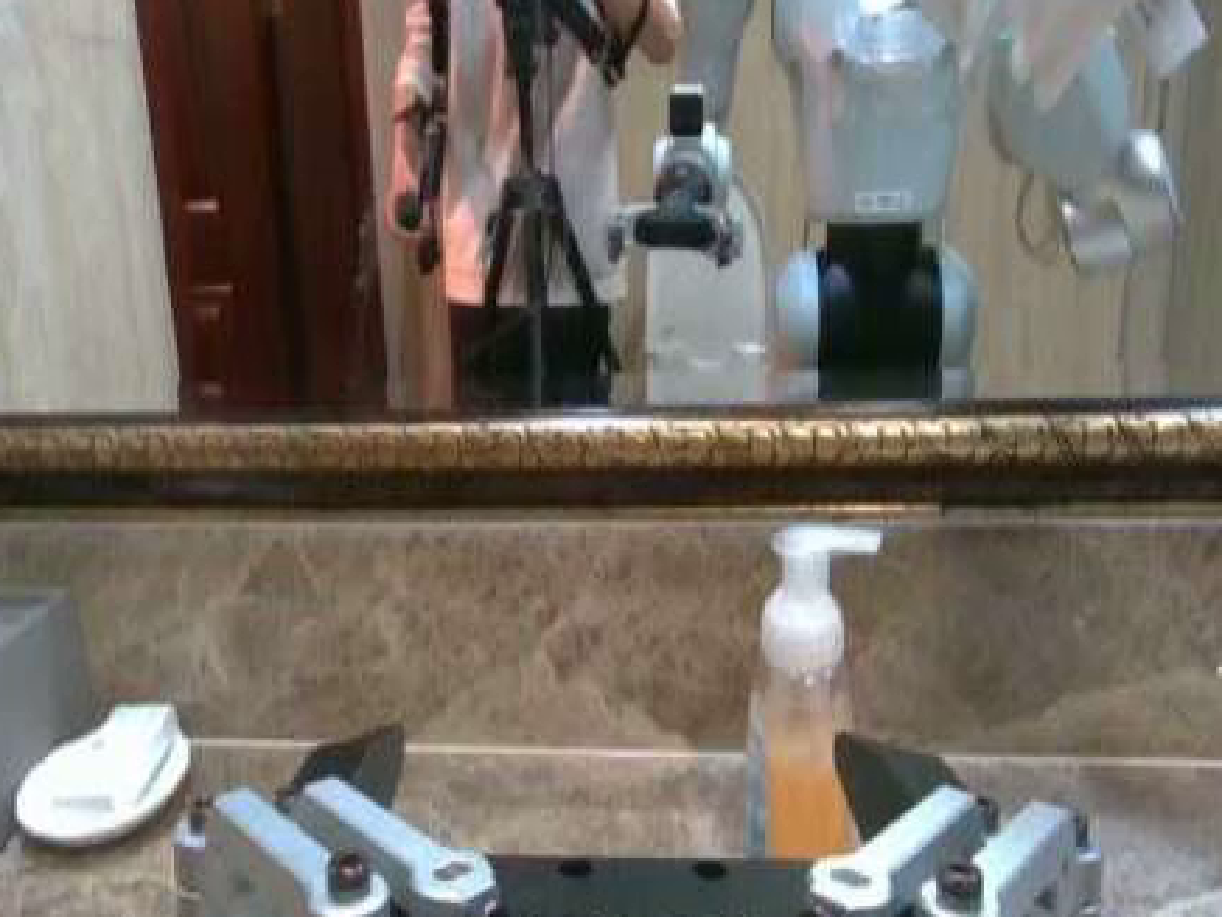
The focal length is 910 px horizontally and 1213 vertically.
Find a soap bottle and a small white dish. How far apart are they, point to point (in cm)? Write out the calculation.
Soap bottle: pixel (805, 710), depth ≈ 46.8 cm
Small white dish: pixel (107, 775), depth ≈ 55.6 cm
Gap across the image ≈ 40.8 cm
Depth gap = 55.6 − 46.8 = 8.8 cm
Straight-line distance = √(gap across the image² + depth gap²) = √(40.8² + 8.8²) = 41.7 cm
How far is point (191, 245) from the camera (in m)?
1.909
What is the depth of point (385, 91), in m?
1.934
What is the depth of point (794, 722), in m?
0.469
